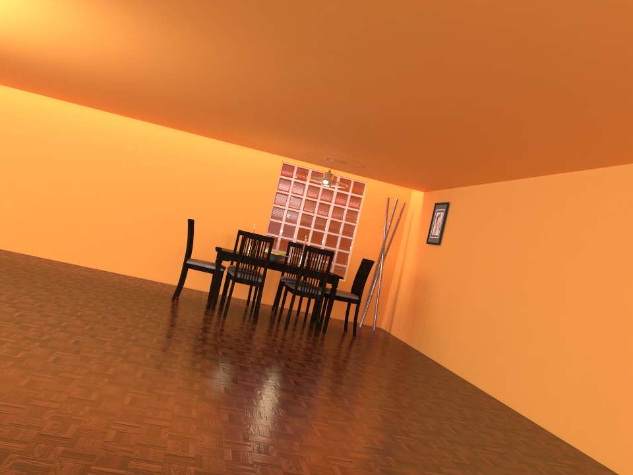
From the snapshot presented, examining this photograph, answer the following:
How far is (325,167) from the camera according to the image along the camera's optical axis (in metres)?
6.67

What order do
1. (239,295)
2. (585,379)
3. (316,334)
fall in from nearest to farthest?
(585,379) → (316,334) → (239,295)

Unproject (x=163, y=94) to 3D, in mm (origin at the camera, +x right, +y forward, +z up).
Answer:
(-1202, 4600, 1130)

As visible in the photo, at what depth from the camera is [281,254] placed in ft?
19.4

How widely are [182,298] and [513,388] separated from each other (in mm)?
3269

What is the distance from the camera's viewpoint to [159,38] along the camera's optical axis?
10.3ft

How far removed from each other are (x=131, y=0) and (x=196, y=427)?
190 centimetres

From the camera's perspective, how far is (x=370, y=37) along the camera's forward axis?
8.06ft

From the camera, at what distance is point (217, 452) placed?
2.13 meters

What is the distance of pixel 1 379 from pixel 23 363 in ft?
0.90

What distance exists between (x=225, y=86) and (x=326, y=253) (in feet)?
6.75

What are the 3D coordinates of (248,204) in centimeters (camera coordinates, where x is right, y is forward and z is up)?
(-80, 695, 39)

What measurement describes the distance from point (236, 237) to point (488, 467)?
472 cm

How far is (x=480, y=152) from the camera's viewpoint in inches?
163

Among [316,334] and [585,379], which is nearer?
[585,379]

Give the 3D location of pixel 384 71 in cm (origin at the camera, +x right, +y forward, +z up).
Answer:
(33, 285, 81)

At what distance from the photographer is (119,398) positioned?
8.10ft

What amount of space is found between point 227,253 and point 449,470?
11.2 ft

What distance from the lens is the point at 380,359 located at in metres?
4.96

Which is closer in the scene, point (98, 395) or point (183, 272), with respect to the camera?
point (98, 395)

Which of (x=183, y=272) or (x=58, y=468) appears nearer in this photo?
(x=58, y=468)

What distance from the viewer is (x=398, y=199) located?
7.28 meters

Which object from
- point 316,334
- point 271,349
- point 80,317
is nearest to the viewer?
point 80,317
